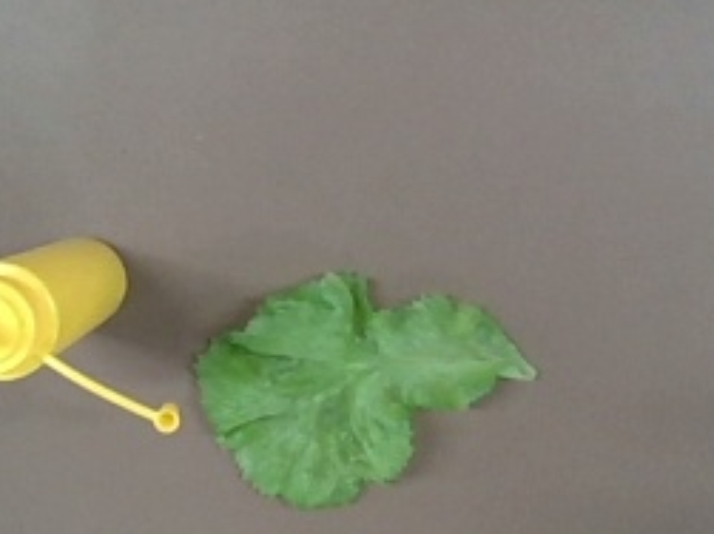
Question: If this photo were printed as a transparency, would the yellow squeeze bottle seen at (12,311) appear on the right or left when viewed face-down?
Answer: right

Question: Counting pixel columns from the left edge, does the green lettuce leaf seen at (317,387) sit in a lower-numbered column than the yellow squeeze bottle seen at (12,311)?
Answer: no

